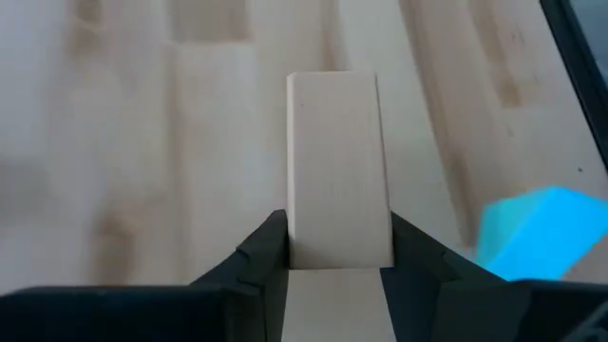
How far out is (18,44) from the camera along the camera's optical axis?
0.14 metres

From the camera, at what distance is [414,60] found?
0.544ft

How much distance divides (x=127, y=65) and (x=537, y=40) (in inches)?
8.91

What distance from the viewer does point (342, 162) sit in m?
0.09

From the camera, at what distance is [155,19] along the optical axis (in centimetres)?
15.5

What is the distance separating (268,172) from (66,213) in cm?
8.5

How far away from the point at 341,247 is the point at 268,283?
0.02 meters

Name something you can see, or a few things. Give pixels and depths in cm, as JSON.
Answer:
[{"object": "teal block", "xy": [540, 236], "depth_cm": 11.9}, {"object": "plain wood block", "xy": [339, 180], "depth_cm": 8.4}]

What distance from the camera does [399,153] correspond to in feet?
0.49

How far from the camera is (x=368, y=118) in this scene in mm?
88

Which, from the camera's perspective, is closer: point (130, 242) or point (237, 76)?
point (130, 242)

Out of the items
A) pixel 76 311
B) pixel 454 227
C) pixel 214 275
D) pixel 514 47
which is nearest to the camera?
pixel 76 311

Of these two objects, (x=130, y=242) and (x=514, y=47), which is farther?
(x=514, y=47)

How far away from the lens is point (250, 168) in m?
0.14

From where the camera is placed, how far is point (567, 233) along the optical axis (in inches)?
4.59

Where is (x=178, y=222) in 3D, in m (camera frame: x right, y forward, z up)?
(-0.055, 0.131, -0.021)

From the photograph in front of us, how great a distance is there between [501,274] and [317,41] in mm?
139

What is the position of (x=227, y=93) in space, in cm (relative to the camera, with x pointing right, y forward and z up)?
(-3.8, 14.9, 3.9)
